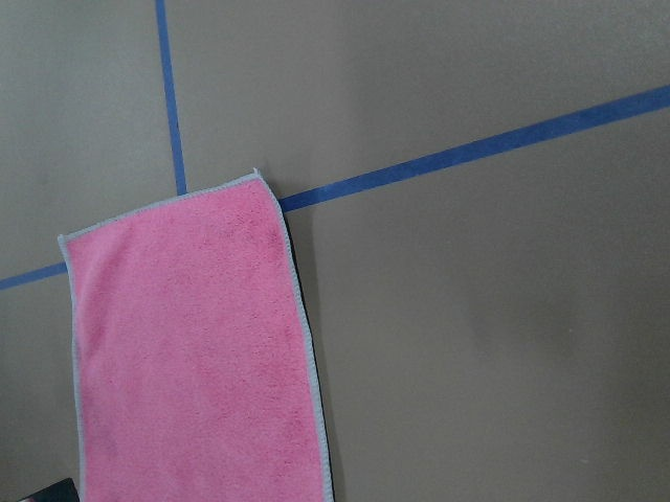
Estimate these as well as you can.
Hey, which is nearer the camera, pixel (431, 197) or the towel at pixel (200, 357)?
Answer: pixel (431, 197)
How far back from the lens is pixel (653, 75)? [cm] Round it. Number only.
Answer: 23
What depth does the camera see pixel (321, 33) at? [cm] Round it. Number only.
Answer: 32
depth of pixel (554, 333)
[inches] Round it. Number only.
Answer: 10
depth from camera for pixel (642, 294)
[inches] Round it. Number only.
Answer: 9
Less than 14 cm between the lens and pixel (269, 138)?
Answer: no
